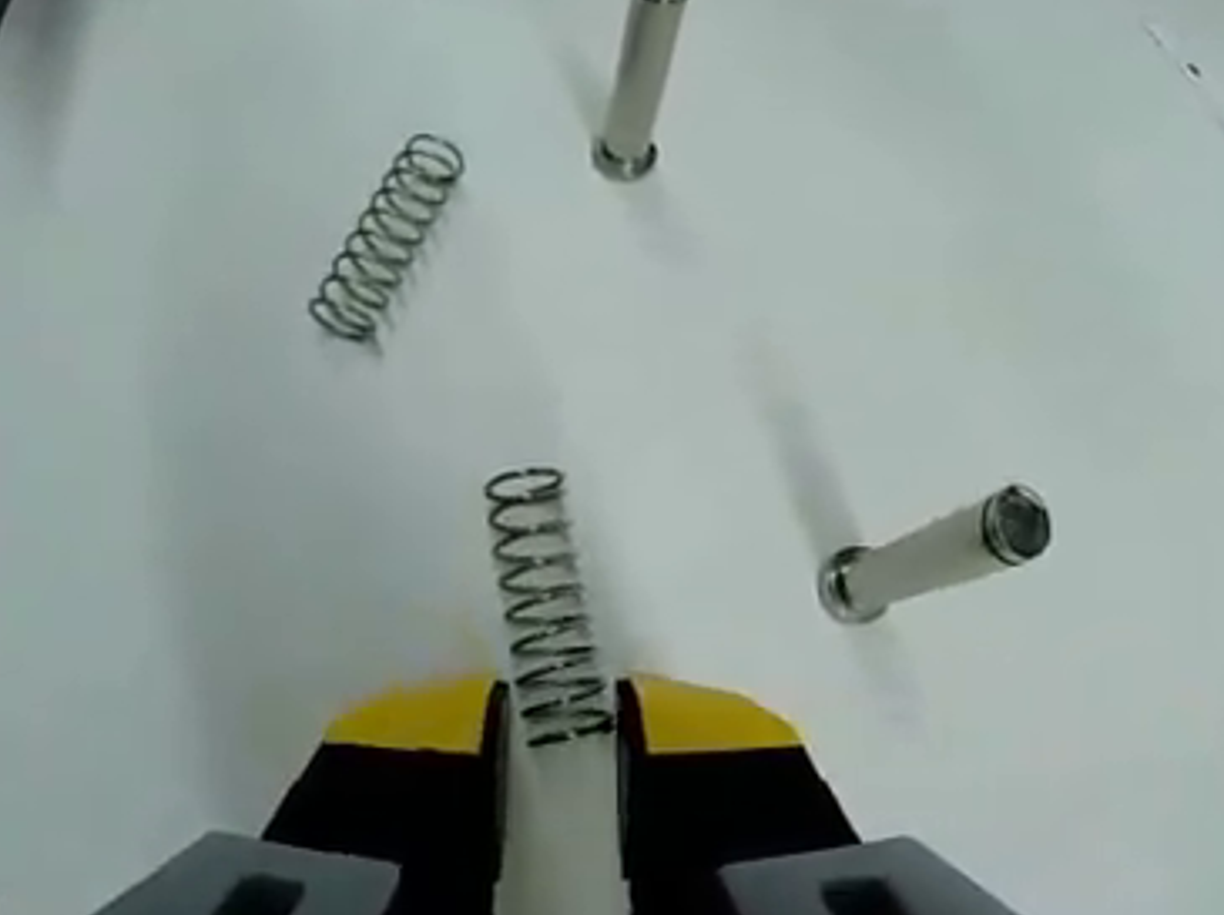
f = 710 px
How wide should I open the fingers to get around the spring, in cm?
Answer: From the image, the width of the spring is estimated at 1.5 cm.
How far into the scene is the spring, counting from the camera, in cm?
Answer: The distance from the camera to the spring is 13.1 cm.
